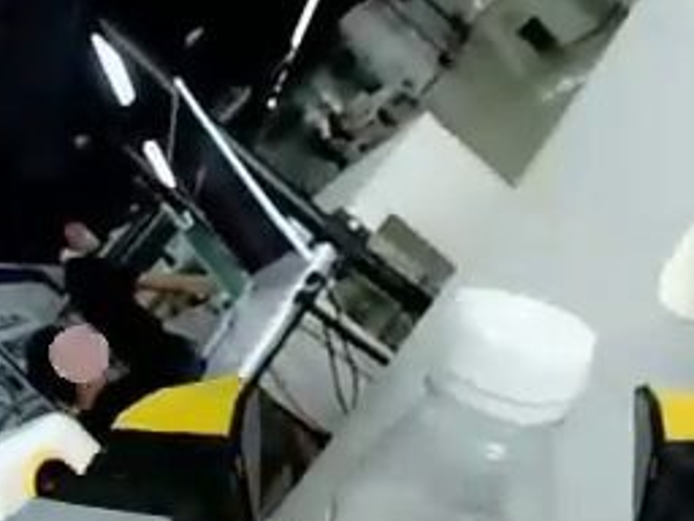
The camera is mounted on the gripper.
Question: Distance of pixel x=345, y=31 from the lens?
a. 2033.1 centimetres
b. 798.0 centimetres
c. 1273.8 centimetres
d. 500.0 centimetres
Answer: d.

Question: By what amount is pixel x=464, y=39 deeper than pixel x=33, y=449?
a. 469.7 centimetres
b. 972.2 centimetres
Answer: a.

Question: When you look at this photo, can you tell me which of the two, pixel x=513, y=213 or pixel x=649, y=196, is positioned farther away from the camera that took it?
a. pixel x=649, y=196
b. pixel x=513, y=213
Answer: b.

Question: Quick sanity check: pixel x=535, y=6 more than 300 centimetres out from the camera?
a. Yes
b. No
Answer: a.

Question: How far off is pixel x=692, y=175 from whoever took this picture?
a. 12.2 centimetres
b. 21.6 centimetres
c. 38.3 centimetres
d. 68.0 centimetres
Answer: c.

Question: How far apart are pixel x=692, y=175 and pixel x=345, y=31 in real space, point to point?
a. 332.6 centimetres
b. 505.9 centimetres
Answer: b.

